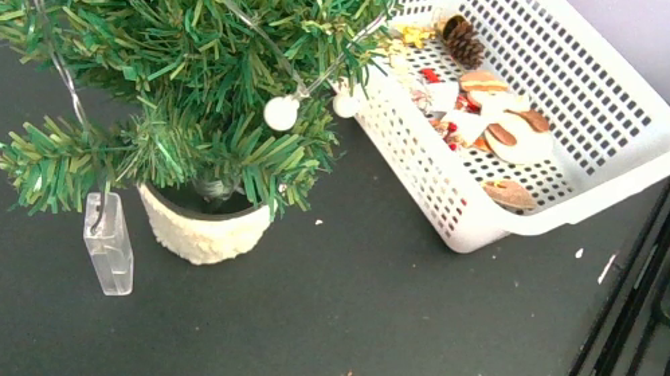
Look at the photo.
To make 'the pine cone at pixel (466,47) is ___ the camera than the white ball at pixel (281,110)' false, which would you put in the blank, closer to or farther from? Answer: Closer to
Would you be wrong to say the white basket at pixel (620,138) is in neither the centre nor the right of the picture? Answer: Yes
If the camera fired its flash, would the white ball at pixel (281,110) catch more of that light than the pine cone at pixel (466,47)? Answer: Yes
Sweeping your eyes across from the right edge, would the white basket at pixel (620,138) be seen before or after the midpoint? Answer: Before
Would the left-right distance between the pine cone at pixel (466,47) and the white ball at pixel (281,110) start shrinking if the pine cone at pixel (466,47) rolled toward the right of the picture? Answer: No
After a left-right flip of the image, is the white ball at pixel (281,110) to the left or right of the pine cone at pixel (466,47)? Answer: Right
